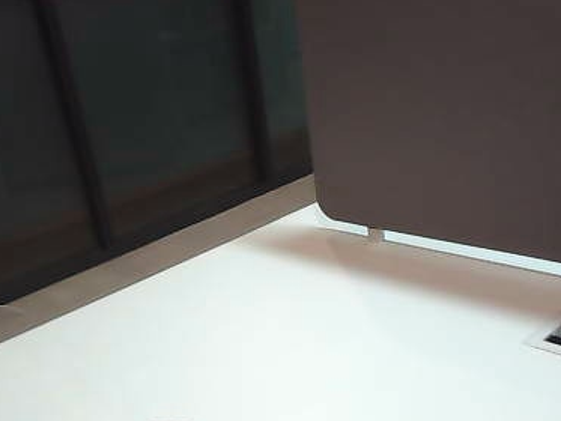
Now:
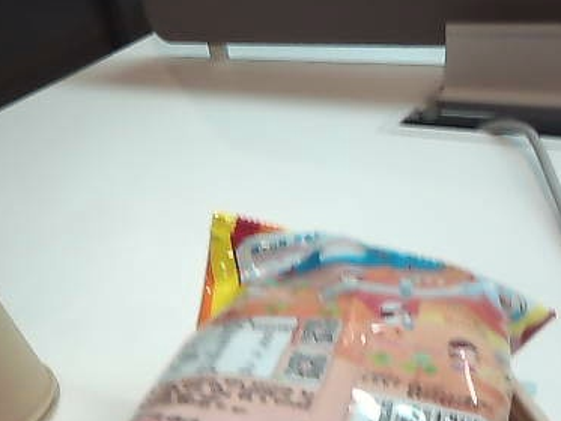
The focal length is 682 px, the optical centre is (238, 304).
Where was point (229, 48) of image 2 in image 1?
[386, 233]
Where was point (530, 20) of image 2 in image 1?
out of view
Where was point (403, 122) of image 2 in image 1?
[547, 339]
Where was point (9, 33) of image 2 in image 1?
[168, 154]
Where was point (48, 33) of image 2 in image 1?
[201, 156]
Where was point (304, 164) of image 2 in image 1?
[453, 366]
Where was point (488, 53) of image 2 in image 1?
out of view
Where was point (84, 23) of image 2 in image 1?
[234, 149]
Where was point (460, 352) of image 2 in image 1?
out of view
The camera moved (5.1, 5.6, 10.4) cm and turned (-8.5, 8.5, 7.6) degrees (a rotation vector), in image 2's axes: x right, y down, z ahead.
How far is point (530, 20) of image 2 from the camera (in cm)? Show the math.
In image 1: out of view, so can't triangulate
Estimated depth: about 59.1 cm
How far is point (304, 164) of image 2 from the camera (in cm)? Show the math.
In image 1: (453, 366)
Lens distortion: small
With the camera's turn undone = (453, 366) rotated by (8.5, -8.5, -7.6) degrees = (346, 243)
Disparity in y = 243 - 164 = 79 px
Pixels from centre = 243 - 304 = -61 px
Depth = (focal length * move down - pixels from centre * move ahead) / disparity = (682 * 5.6 - (-61) * 10.4) / 79 = (3819.2 - (-634.4)) / 79 = 4453.6 / 79 = 56.4 cm
